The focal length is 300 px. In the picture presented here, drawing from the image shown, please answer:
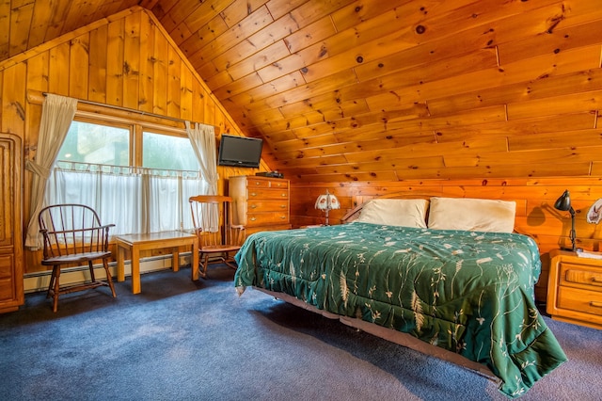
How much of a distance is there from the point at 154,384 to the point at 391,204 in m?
2.70

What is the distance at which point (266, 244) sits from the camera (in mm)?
2285

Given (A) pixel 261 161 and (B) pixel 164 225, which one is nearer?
(B) pixel 164 225

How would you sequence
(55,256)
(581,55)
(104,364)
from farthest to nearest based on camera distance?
(55,256)
(581,55)
(104,364)

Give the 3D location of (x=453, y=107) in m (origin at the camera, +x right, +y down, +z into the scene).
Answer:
(1.34, -0.81, 2.61)

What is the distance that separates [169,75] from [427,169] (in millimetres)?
3263

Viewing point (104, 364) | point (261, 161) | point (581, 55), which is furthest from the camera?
point (261, 161)

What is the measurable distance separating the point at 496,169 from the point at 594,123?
791 mm

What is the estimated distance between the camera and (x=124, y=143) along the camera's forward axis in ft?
11.1

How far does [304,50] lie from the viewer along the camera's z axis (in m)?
2.84

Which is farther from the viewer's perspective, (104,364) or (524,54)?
(524,54)

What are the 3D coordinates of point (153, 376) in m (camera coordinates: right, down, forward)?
(-0.75, 0.90, 1.51)

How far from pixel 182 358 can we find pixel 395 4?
2758 millimetres

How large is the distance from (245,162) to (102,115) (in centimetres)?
172

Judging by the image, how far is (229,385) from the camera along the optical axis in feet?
4.76

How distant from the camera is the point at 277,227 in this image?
4180 mm

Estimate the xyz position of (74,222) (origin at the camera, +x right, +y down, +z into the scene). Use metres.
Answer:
(-2.28, 0.22, 2.99)

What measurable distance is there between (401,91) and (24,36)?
3.25 meters

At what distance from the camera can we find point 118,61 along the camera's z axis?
3254mm

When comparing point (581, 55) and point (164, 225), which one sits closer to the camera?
point (581, 55)

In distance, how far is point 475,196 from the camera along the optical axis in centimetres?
311

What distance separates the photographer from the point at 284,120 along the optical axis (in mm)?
3754

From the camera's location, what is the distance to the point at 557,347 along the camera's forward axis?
122 cm
